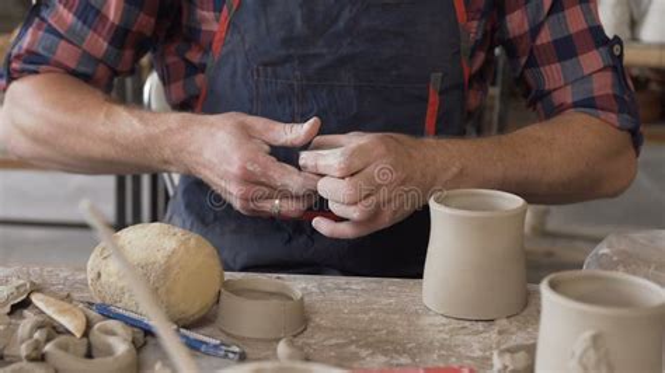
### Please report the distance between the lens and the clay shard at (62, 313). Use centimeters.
The depth is 138.4 centimeters.

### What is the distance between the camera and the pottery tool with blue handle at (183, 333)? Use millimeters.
I'd say 1375 millimeters.

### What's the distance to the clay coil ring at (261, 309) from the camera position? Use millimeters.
The clay coil ring at (261, 309) sits about 1386 millimeters away.

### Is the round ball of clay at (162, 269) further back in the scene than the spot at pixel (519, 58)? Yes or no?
no

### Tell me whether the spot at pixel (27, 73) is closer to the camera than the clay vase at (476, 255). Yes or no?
no

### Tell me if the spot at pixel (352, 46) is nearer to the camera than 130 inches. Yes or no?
yes

